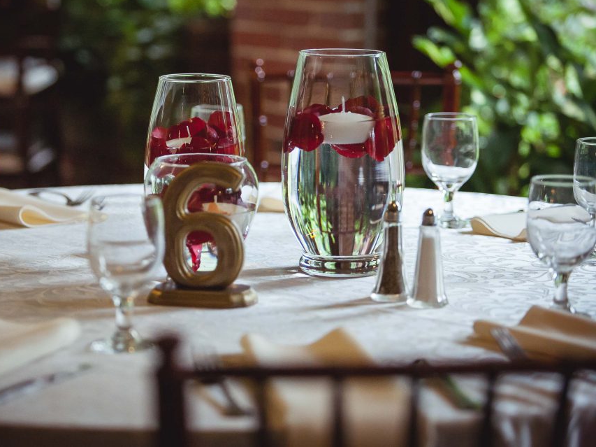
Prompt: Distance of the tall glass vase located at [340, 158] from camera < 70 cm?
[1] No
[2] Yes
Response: [1]

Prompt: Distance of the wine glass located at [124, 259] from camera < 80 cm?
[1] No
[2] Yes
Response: [1]

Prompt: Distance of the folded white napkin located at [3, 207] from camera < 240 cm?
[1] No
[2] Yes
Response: [2]

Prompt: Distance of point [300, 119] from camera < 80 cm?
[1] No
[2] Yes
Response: [1]

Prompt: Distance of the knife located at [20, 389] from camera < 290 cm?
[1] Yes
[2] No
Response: [1]

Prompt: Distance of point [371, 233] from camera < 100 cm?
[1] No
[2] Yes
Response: [1]

